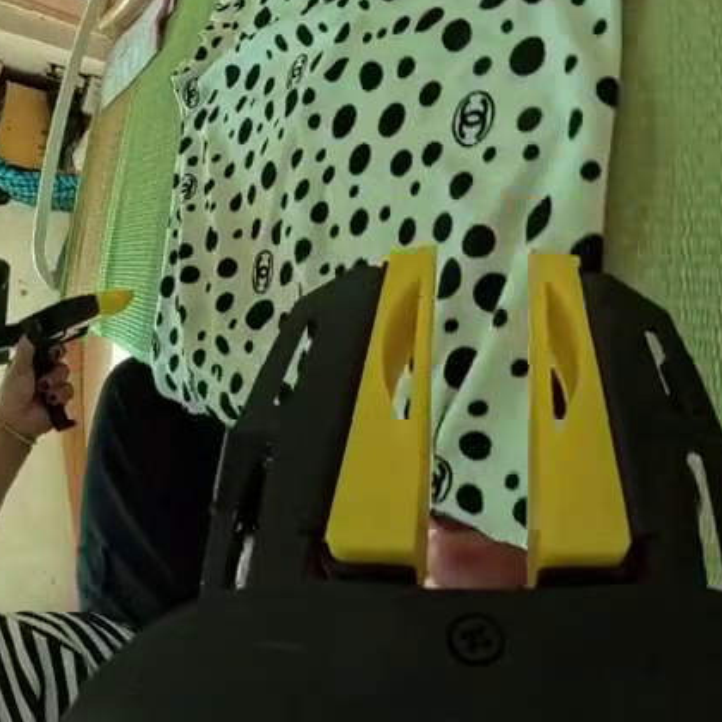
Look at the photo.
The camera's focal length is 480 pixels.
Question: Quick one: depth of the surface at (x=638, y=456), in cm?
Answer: 6.7 centimeters

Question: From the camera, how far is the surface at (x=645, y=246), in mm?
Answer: 190 millimeters

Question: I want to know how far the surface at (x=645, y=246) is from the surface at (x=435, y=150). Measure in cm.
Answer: 14.1 centimeters

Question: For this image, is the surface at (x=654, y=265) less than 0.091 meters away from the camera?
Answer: Nope

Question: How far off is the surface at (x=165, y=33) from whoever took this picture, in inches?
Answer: 25.6 inches

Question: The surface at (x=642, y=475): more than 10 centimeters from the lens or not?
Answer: Nope

